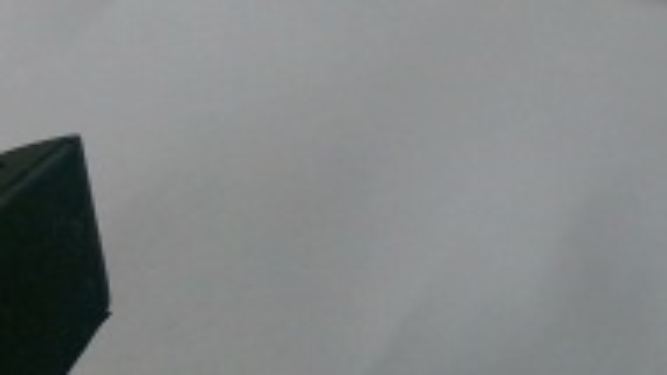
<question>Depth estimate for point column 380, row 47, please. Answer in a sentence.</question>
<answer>Relative to the camera, point column 380, row 47 sits at a depth of 200 mm.</answer>
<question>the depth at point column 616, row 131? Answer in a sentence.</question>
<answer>In camera coordinates, point column 616, row 131 has a depth of 172 mm.</answer>
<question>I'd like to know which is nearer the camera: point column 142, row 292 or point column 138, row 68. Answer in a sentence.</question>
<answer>Measured from the camera, the closer of point column 142, row 292 and point column 138, row 68 is point column 142, row 292.</answer>
